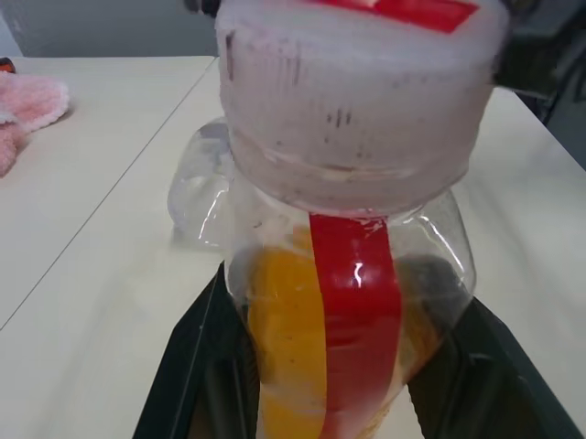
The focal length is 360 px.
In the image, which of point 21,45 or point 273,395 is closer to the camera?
point 273,395

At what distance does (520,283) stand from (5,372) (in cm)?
30.6

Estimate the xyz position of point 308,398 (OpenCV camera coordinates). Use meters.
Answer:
(0.002, 0.035, 0.069)

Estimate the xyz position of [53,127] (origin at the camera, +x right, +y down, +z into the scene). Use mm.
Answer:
(-288, -106, 424)

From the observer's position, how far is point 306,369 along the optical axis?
0.211 feet

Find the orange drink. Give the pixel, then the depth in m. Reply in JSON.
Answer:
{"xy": [288, 347], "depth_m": 0.063}

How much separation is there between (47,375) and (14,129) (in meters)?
0.33

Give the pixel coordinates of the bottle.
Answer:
[342, 302]

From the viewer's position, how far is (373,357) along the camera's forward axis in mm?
62

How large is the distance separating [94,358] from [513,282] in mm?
254

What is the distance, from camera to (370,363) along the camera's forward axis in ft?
0.20

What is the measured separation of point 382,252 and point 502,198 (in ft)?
0.88

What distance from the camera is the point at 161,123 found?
16.34 inches

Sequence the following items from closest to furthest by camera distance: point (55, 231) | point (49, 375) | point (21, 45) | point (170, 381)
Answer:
point (170, 381) < point (49, 375) < point (55, 231) < point (21, 45)

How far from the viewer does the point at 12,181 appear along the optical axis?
0.34 meters

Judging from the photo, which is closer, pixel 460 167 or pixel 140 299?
pixel 460 167

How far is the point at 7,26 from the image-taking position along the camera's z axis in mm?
743

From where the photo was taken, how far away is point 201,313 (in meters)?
0.07

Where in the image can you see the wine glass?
(198, 188)

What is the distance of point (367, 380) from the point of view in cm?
6.5
